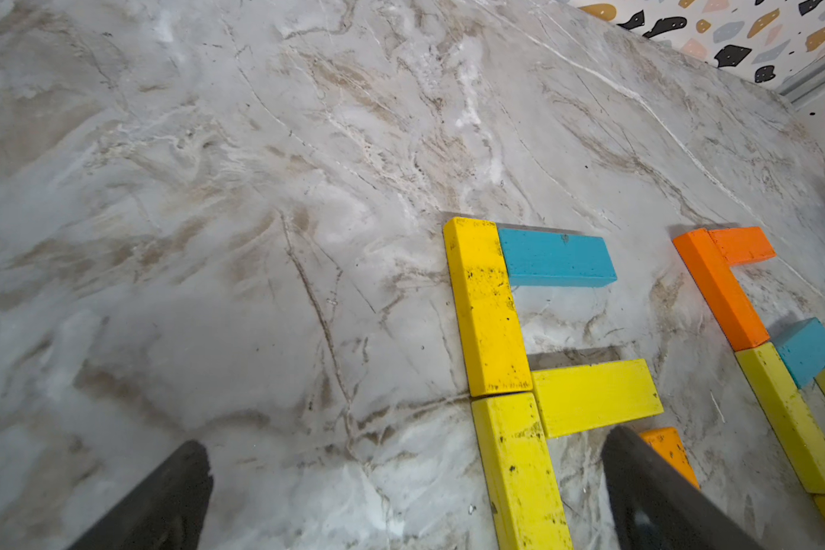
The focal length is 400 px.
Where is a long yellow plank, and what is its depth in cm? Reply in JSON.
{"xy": [534, 539], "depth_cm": 16.9}
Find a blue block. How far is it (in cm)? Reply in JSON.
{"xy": [546, 258], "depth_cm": 24.3}
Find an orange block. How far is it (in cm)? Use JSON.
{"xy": [708, 266], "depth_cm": 31.2}
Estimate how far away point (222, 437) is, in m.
0.153
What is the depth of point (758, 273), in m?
0.365
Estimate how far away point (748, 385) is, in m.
0.292
